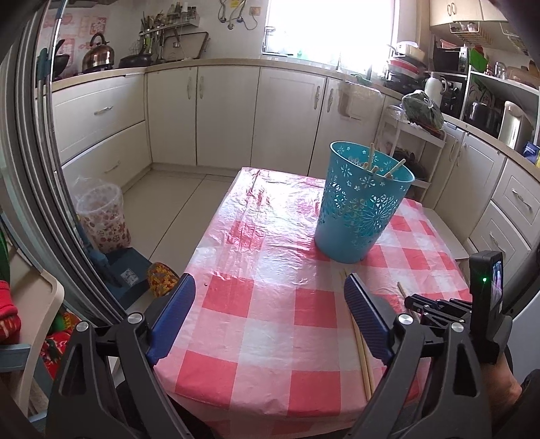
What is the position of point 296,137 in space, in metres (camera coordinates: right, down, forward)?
(0.169, -0.488, 1.170)

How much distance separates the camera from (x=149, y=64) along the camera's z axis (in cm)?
99.0

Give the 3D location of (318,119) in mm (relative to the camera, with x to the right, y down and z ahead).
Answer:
(290, -581, 1084)

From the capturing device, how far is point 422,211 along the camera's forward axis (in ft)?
1.603

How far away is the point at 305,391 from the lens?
152 mm

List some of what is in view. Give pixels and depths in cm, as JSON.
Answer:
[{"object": "bench", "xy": [270, 324], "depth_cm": 21.7}]

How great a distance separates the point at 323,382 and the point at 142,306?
68.3cm

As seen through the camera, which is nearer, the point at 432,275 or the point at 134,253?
the point at 432,275

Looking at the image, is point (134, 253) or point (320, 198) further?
point (134, 253)

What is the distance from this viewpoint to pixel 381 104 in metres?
0.962

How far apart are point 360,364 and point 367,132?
1241 millimetres

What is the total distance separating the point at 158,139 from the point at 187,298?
4.775ft

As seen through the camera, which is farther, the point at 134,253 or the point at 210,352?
the point at 134,253

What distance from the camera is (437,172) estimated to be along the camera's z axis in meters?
0.905

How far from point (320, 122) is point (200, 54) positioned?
1.126 metres

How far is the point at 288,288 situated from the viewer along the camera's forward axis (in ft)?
0.860

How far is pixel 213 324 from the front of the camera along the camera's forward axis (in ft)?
0.671

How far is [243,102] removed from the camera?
3.483 ft
